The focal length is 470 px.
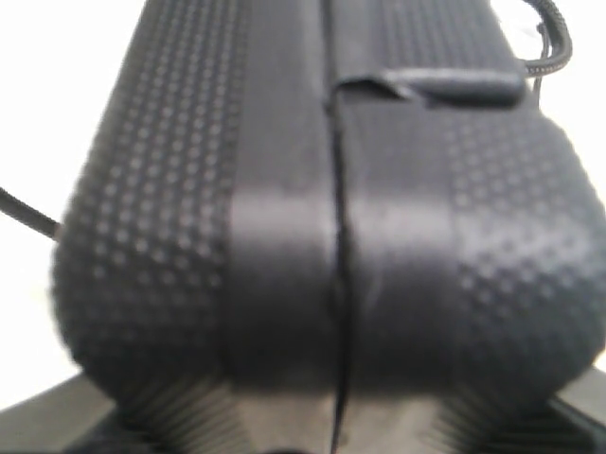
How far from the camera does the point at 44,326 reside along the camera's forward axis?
25.0cm

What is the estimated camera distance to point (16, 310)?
0.251 m

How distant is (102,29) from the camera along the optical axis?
396 millimetres

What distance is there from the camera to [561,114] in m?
0.474

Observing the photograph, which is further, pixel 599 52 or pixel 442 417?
pixel 599 52

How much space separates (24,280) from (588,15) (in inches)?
22.53

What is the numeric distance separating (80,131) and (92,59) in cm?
7.9

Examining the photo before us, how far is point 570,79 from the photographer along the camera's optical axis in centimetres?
51.8

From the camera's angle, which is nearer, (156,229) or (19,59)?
(156,229)

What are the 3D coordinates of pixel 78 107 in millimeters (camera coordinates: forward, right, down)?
(342, -162, -74)

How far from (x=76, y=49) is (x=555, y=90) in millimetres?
464

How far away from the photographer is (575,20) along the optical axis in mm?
509

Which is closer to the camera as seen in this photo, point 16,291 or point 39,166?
point 16,291

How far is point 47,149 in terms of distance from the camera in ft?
1.031

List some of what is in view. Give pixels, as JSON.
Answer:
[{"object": "case", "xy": [170, 189]}]

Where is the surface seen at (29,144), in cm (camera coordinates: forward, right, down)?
(31.4, -18.1, -4.3)

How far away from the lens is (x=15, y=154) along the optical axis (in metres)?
0.307

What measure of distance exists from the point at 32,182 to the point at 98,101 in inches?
3.26
